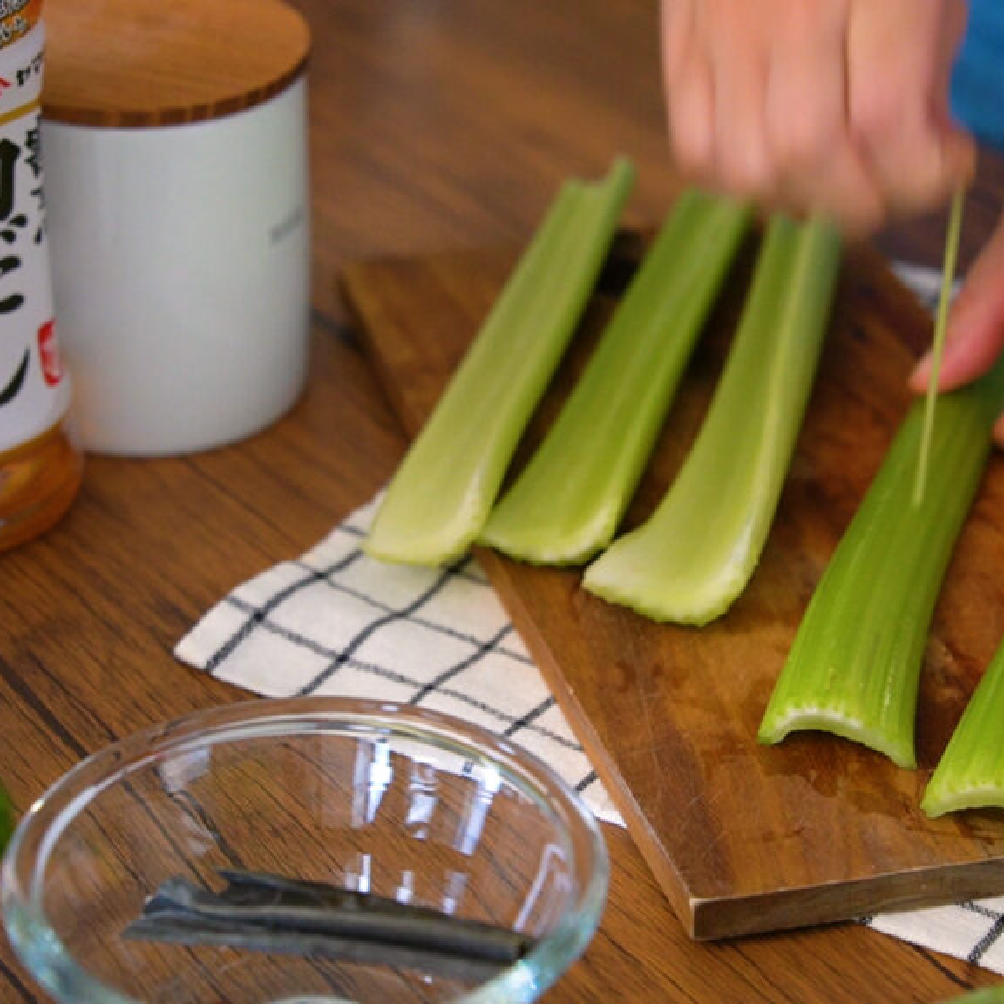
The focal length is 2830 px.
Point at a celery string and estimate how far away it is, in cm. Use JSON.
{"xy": [940, 337], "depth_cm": 77.9}
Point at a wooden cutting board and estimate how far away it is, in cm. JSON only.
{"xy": [729, 666], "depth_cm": 71.2}
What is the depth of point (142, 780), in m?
0.60
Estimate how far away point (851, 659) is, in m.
0.69
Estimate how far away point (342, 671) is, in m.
0.72
